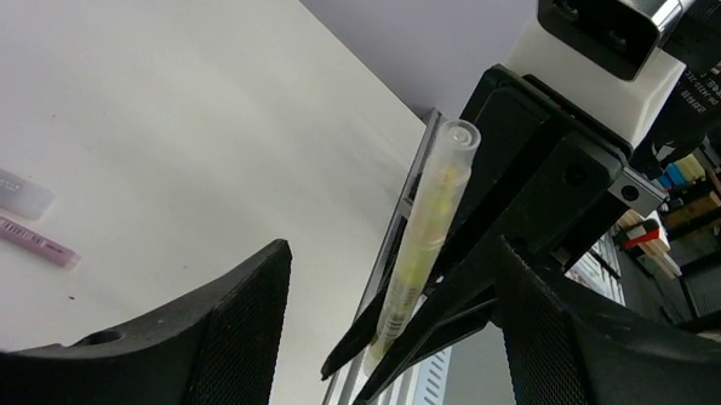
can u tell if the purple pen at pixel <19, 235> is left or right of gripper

Left

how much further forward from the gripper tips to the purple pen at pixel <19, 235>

9.2cm

